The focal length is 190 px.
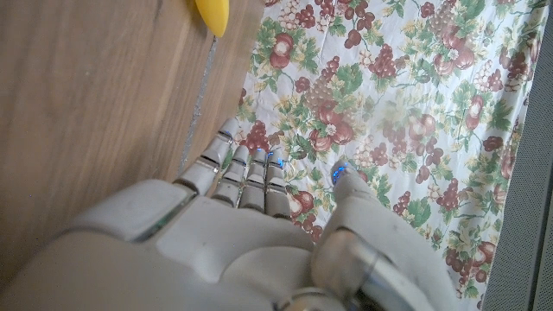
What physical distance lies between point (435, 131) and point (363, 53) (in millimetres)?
300

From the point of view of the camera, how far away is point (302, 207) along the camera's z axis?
0.547 metres

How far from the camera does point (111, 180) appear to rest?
14.7 centimetres

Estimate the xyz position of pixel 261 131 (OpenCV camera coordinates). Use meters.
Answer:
(-0.052, -0.078, 0.537)

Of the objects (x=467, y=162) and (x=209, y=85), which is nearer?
(x=209, y=85)

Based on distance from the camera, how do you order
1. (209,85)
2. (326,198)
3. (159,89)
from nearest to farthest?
(159,89) < (209,85) < (326,198)

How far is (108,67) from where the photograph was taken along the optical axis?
12.1 cm

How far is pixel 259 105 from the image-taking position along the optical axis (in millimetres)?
536

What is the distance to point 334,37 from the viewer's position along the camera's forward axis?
548 millimetres

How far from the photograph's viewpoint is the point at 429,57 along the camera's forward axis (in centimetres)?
56.3

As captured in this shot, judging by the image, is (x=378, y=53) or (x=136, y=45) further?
(x=378, y=53)

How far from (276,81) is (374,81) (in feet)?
0.929

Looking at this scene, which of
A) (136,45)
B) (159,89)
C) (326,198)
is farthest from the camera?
(326,198)

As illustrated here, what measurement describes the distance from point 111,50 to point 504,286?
1.725m

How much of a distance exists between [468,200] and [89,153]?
0.840 m

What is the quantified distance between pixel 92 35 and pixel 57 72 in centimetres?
2.8

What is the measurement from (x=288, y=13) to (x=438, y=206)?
68.1 centimetres

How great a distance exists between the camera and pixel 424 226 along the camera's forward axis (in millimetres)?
576

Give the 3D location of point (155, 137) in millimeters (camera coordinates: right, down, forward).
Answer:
(-122, -22, 189)

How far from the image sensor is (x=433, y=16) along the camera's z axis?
1.842ft

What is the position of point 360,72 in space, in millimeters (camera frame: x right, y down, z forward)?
(230, -238, 552)

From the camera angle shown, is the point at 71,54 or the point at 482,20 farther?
the point at 482,20

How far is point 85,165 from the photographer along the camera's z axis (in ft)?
0.401
